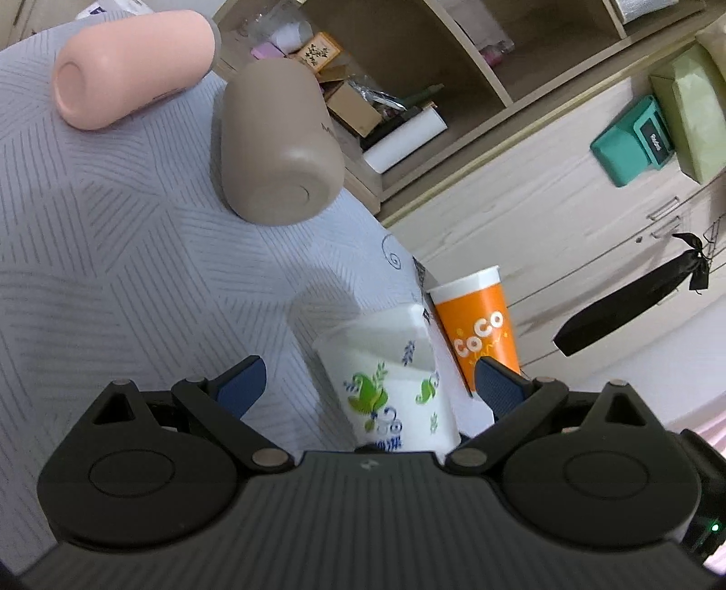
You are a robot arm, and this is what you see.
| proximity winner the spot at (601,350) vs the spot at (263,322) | The spot at (263,322) |
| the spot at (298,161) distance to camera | 17 cm |
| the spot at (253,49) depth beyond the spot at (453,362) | 16 cm |
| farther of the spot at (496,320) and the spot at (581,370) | The spot at (581,370) |
